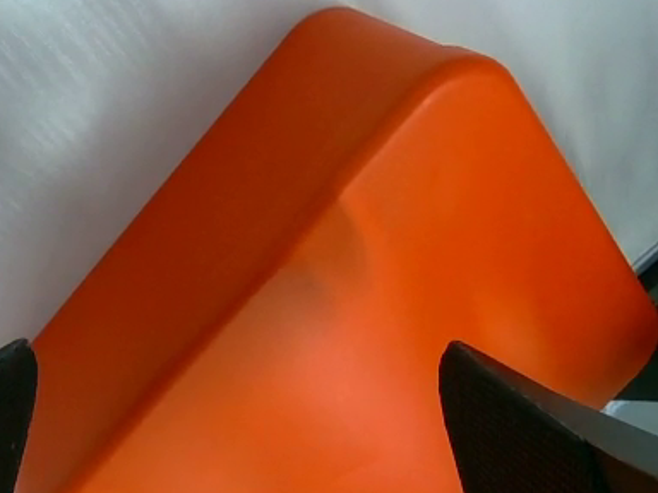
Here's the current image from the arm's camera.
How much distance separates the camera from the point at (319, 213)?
about 15.7 cm
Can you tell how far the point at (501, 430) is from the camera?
about 11.7 cm
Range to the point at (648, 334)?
about 27.2 cm
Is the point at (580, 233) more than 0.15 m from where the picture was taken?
yes
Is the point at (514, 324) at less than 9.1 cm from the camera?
no
